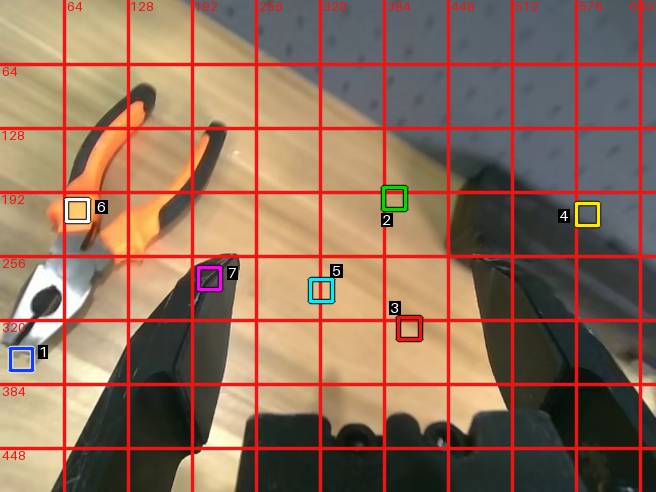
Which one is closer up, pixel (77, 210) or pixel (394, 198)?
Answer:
pixel (77, 210)
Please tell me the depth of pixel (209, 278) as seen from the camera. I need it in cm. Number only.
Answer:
10.2
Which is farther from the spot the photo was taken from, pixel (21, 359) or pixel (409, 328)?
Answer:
pixel (409, 328)
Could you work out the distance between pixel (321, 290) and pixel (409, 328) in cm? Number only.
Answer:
5.9
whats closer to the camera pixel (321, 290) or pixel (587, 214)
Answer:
pixel (321, 290)
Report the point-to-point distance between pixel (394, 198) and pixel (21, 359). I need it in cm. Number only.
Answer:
22.7
